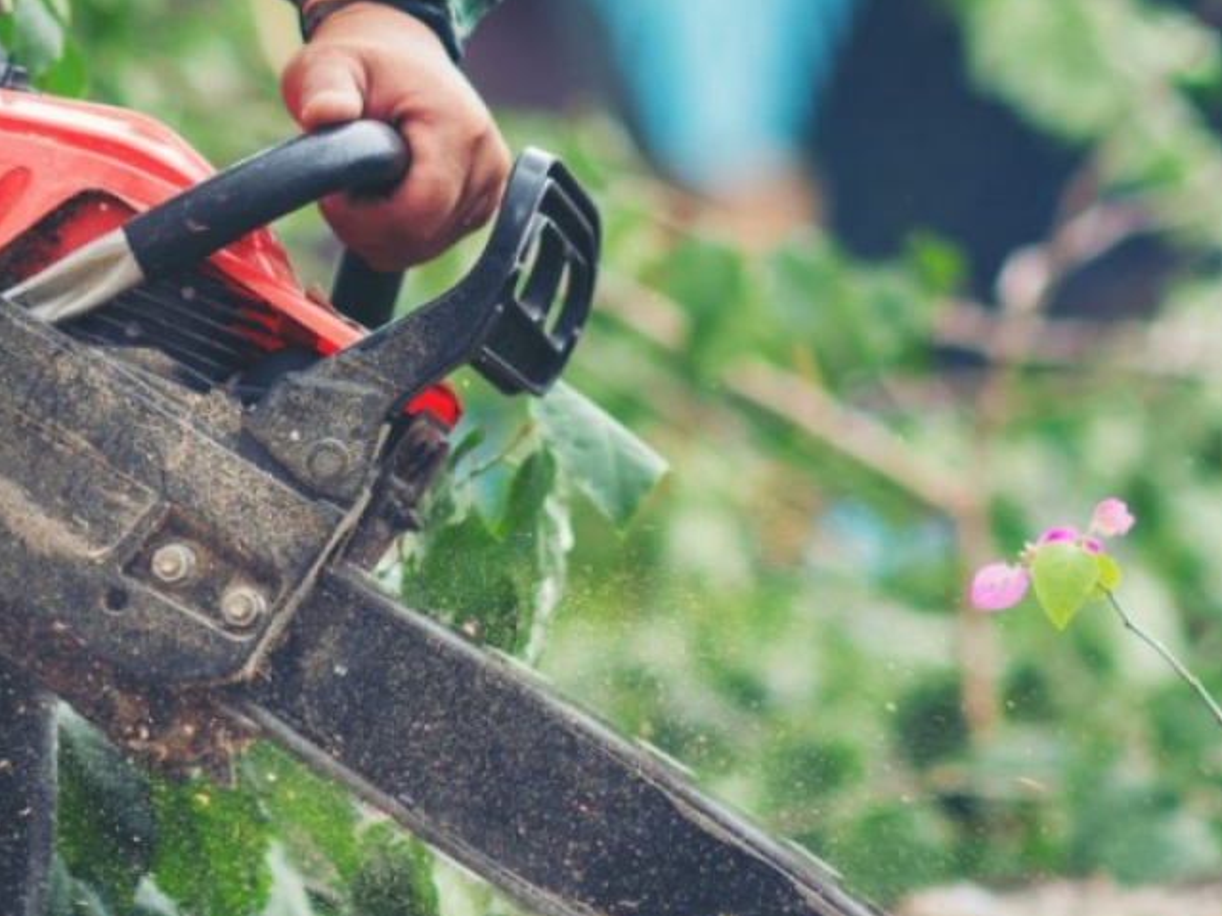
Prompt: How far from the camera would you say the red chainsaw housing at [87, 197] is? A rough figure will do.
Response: 5ft

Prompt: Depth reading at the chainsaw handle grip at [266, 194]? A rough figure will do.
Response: 5ft

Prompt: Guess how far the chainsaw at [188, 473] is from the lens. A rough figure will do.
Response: 5ft

